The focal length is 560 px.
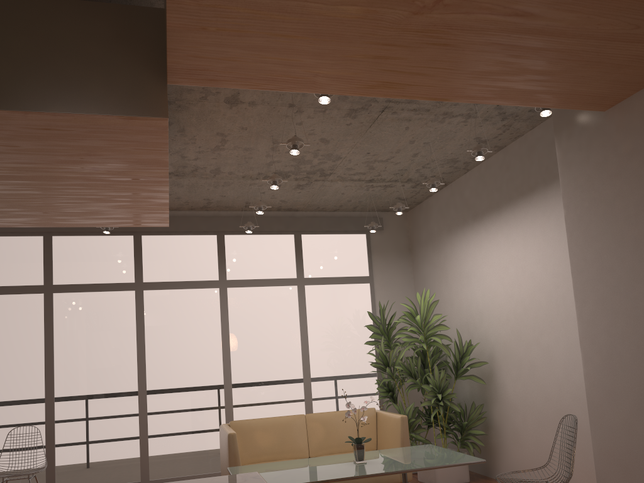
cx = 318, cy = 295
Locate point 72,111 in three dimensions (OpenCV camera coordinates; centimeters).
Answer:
(-114, -86, 259)

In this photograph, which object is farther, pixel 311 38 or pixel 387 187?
pixel 387 187

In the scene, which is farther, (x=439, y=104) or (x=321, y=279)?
(x=321, y=279)

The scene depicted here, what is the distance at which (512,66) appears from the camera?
2.78m

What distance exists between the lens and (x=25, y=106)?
254 cm

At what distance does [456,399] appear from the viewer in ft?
22.1

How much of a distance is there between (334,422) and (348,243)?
266 cm

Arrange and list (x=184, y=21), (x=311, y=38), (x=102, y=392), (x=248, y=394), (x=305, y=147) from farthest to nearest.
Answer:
1. (x=248, y=394)
2. (x=102, y=392)
3. (x=305, y=147)
4. (x=311, y=38)
5. (x=184, y=21)

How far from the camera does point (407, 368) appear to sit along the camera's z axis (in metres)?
6.08

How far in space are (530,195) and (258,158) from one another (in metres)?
2.63

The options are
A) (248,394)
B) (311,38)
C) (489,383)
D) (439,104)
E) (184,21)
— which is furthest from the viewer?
(248,394)

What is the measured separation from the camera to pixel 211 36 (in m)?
2.36

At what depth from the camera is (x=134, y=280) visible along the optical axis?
681cm

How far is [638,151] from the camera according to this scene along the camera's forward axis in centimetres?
317

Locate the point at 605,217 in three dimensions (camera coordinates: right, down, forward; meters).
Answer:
(1.77, -0.48, 3.42)

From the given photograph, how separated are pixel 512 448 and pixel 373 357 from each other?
2.31 metres

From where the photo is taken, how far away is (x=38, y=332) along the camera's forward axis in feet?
21.2

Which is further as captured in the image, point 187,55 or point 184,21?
point 187,55

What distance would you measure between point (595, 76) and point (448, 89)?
77 cm

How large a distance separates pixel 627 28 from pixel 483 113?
2.27 metres

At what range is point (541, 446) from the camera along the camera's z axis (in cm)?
521

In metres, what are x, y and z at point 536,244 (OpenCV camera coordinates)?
(2.04, -0.48, 5.18)

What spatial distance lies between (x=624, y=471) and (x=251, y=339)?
15.2 feet
